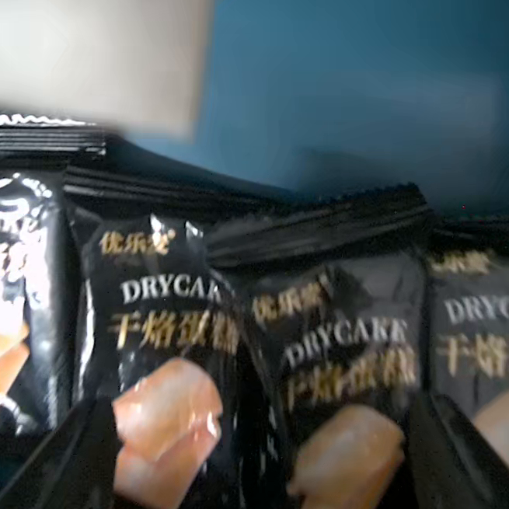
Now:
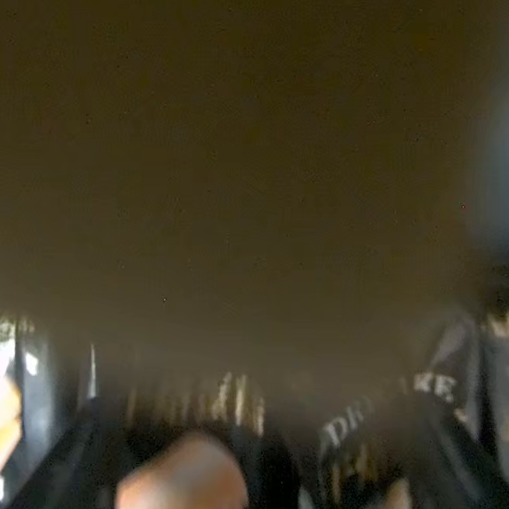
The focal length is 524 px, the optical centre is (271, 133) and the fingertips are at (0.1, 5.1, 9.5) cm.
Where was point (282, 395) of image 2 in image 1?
[250, 325]
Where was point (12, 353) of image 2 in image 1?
[20, 283]
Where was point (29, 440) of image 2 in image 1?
[35, 360]
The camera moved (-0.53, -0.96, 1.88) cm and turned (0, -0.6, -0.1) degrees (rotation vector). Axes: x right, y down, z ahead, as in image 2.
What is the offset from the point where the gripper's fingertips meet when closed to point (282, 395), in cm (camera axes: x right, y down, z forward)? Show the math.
Match in image 1: (250, 325)
Lens distortion: small
With the camera's turn undone = (250, 325) rotated by (0, 0.6, 0.1) degrees = (255, 325)
Shift in y = 325 − 395 = -70 px
Pixels from centre = 325 − 133 = 192 px
Depth = (focal length × move down − pixels from centre × move ahead) ÷ shift = (524 × (-0.96) − 192 × 1.88) ÷ (-70) = (-503.04 − 360.96) ÷ (-70) = -864 ÷ (-70) = 12.3 cm
Right of the camera ≈ 0.3 cm
Down from the camera ≈ 5.7 cm
Offset = (right, down, depth) − fingertips = (0.3, 5.7, 12.3) − (0.1, 5.1, 9.5) = (0.2, 0.6, 2.8) cm
If I closed now, would that point be between the fingertips? no
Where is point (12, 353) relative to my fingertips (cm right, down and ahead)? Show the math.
Match in image 1: (20, 283)
Lens distortion: small
With the camera's turn undone = (20, 283) rotated by (0, 0.6, 0.1) degrees = (26, 282)
Shift in y = 282 − 353 = -71 px
Pixels from centre = 282 − 133 = 149 px
Depth = (focal length × move down − pixels from centre × move ahead) ÷ shift = (524 × (-0.96) − 149 × 1.88) ÷ (-71) = (-503.04 − 280.12) ÷ (-71) = -783.16 ÷ (-71) = 11.0 cm
Right of the camera ≈ -5.4 cm
Down from the camera ≈ 4.3 cm
Offset = (right, down, depth) − fingertips = (-5.4, 4.3, 11.0) − (0.1, 5.1, 9.5) = (-5.5, -0.8, 1.5) cm
If I closed now, would that point be between the fingertips? no
